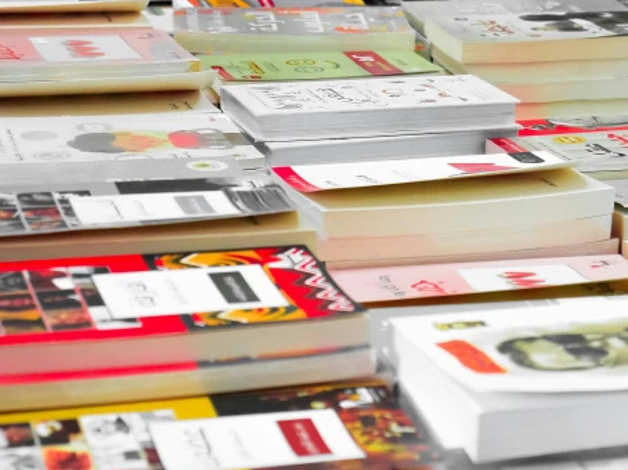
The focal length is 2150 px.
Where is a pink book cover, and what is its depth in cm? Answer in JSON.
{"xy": [482, 277], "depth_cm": 116.9}
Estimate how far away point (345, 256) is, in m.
1.184
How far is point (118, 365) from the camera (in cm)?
99.1
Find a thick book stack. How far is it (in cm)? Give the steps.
Location: (451, 210)
Edges: (299, 205), (612, 210)
Apparent size = sqrt((612 - 299)^2 + (210 - 205)^2) = 313 px
True size: about 17.7 cm
Depth = focal length * true size / apparent size = 2150 * 17.7 / 313 = 121.6 cm
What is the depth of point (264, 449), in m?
0.943
